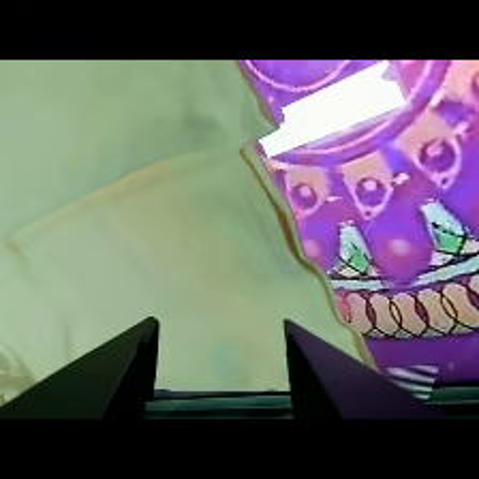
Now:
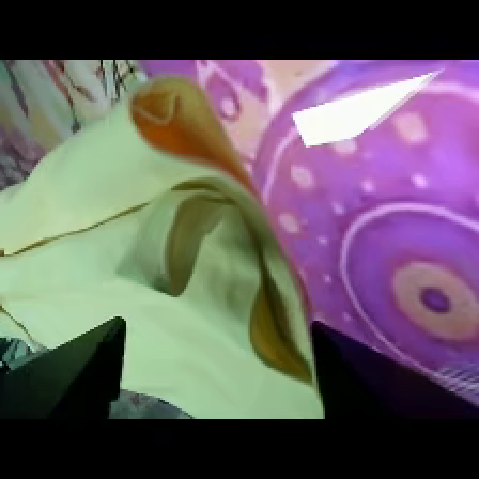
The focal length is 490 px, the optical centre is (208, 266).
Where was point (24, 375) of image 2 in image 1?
on the gripper
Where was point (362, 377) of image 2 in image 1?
on the gripper
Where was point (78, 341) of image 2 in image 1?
on the gripper
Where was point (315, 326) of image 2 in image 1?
on the gripper
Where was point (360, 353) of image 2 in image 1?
on the gripper
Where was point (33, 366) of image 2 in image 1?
on the gripper
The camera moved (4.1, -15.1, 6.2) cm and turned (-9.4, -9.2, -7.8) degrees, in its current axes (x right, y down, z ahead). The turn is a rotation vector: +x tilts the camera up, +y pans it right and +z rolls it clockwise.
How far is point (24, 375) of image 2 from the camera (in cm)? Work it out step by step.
Match in image 1: it moves with the camera, so can't triangulate
Estimated depth ≈ 13.6 cm
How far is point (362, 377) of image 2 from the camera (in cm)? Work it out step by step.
Match in image 1: it moves with the camera, so can't triangulate
Estimated depth ≈ 14.8 cm
